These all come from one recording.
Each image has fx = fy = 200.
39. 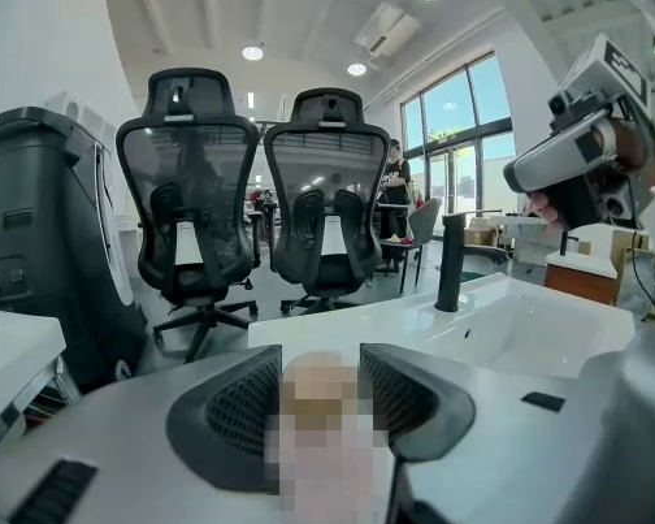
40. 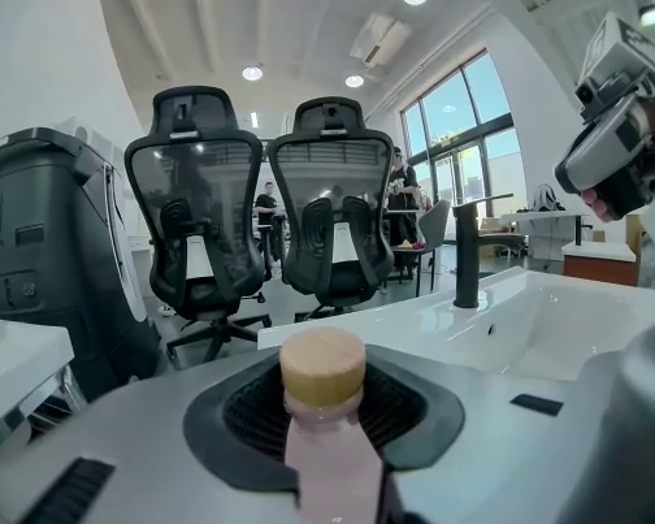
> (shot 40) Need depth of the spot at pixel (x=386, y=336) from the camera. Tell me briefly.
Estimated at 0.250 m.
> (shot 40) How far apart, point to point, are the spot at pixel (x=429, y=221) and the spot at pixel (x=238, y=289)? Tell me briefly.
Approximately 1.353 m.
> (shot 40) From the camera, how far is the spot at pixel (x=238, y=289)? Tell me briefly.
0.736 m or so.
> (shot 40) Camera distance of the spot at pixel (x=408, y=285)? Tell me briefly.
1.906 m, roughly.
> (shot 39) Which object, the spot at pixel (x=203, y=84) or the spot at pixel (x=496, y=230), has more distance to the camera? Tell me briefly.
That's the spot at pixel (x=496, y=230).
